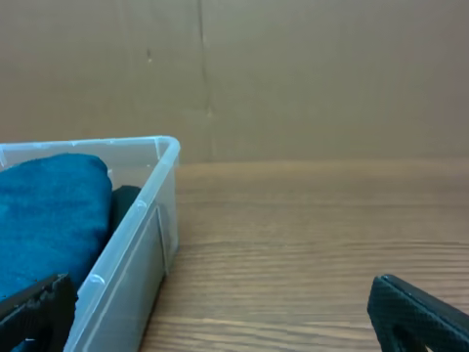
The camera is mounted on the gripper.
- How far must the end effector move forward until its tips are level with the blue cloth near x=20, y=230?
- Approx. 5.9 inches.
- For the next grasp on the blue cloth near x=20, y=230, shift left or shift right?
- My answer: left.
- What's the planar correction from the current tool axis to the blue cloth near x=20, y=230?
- It's 6.8 inches left and 3.3 inches down in the gripper's frame.
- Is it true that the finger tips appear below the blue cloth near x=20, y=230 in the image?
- Yes.
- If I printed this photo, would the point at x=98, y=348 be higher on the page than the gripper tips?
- No.
